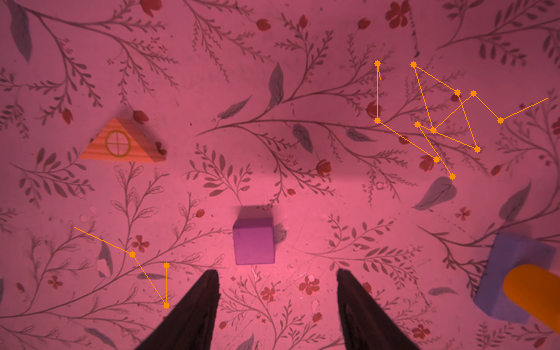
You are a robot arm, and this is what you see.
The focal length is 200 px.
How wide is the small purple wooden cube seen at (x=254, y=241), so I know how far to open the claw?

Looks like 0.030 meters.

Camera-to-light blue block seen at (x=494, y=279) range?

I'd say 0.152 meters.

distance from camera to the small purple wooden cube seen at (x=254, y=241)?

Around 0.146 meters.

